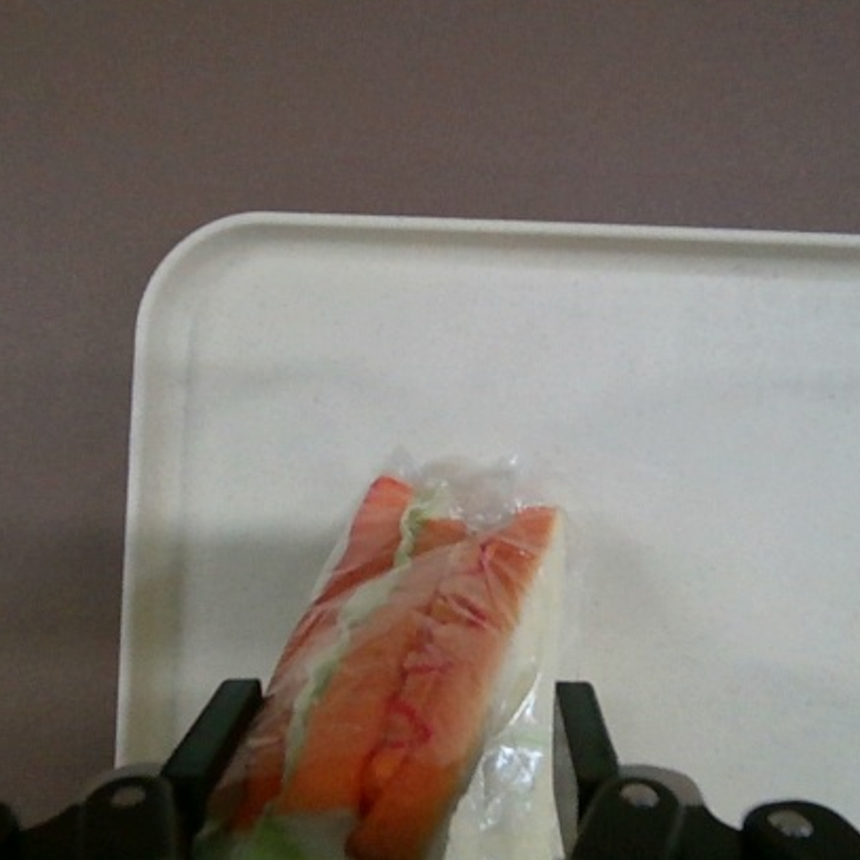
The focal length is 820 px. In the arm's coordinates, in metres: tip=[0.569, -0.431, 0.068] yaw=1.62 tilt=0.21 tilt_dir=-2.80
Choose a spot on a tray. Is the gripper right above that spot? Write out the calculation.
Tray: at (806, 423)
Spot straight below the gripper: (411, 717)
Offset right in the image ≈ 0.100 m
Offset up in the image ≈ 0.062 m
Image right, in the arm's axes = (cos(yaw), sin(yaw)) = (cos(1.62), sin(1.62)) = (-0.049, 0.999)
Image up, in the arm's axes = (-sin(yaw), cos(yaw)) = (-0.999, -0.049)
Move = offset right * image right + offset up * image up = 0.100 * (-0.049, 0.999) + 0.062 * (-0.999, -0.049) = (-0.067, 0.097) m
Target = tip + move = (0.569, -0.431) + (-0.067, 0.097) = (0.502, -0.334) m
Distance to move = sqrt((-0.067)^2 + 0.097^2) = 0.118 m
Lined up (within 0.02 m)? 0.118 >= 0.02, so no
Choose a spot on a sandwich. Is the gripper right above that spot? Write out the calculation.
Sandwich: at (427, 658)
Spot straight below the gripper: (411, 717)
Offset right in the image ≈ 0.005 m
Offset up in the image ≈ 0.015 m
Image right, in the arm's axes = (cos(yaw), sin(yaw)) = (cos(1.62), sin(1.62)) = (-0.049, 0.999)
Image up, in the arm's axes = (-sin(yaw), cos(yaw)) = (-0.999, -0.049)
Move = offset right * image right + offset up * image up = 0.005 * (-0.049, 0.999) + 0.015 * (-0.999, -0.049) = (-0.015, 0.004) m
Target = tip + move = (0.569, -0.431) + (-0.015, 0.004) = (0.554, -0.427) m
Distance to move = sqrt((-0.015)^2 + 0.004^2) = 0.016 m
Lined up (within 0.02 m)? 0.016 < 0.02, so yes
